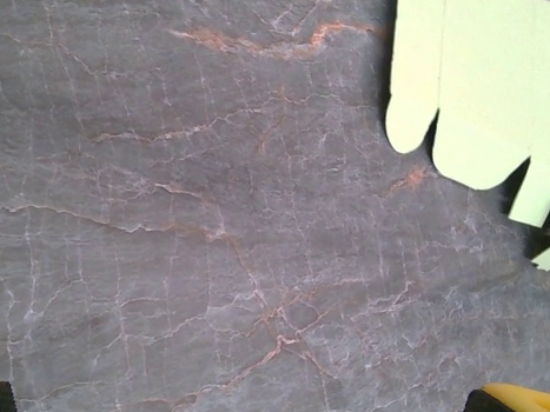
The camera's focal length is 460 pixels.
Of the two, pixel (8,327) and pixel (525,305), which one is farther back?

pixel (525,305)

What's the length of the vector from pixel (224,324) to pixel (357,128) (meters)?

0.151 m

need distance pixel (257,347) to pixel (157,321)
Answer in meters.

0.057 m

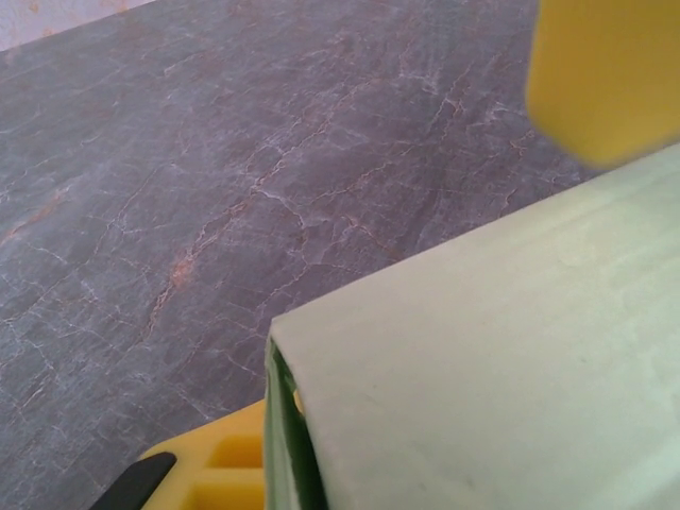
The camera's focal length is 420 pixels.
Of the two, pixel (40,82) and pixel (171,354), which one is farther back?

pixel (40,82)

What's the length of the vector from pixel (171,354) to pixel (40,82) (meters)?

0.290 m

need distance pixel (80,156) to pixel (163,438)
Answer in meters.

0.195 m

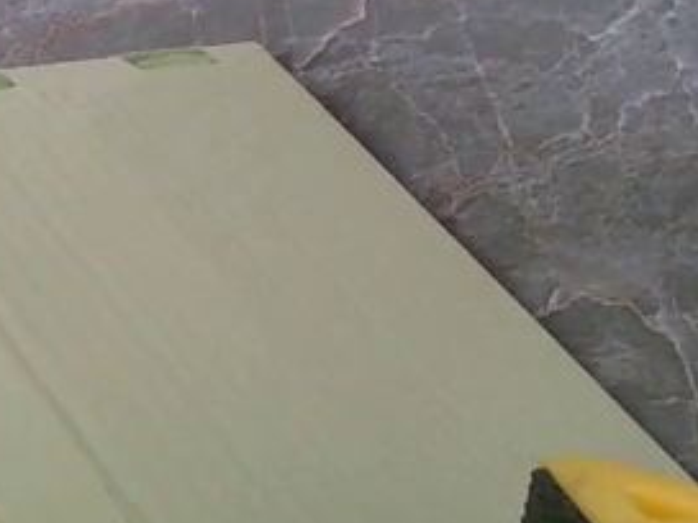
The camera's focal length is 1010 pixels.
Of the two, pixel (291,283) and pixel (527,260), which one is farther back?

pixel (527,260)

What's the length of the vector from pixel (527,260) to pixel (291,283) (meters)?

0.051 m

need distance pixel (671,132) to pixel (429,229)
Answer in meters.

0.039 m

